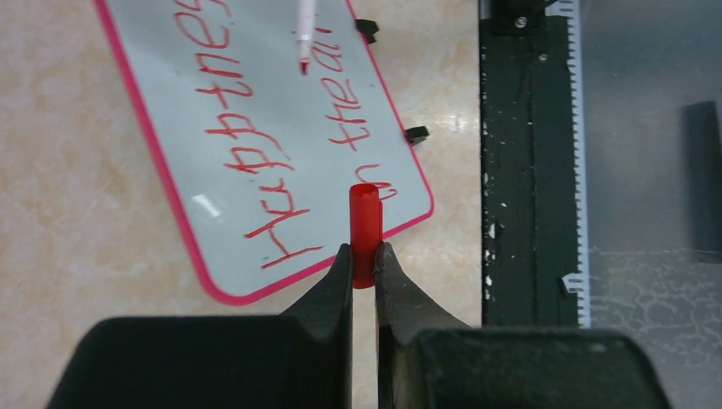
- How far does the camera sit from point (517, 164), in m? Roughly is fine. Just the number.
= 0.46
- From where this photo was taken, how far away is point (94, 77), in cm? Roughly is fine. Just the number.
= 45
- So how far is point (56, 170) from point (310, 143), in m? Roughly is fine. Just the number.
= 0.35
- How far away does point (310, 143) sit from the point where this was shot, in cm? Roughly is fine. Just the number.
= 32
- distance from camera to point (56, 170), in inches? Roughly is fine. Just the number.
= 17
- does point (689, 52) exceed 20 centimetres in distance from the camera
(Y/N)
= Y.
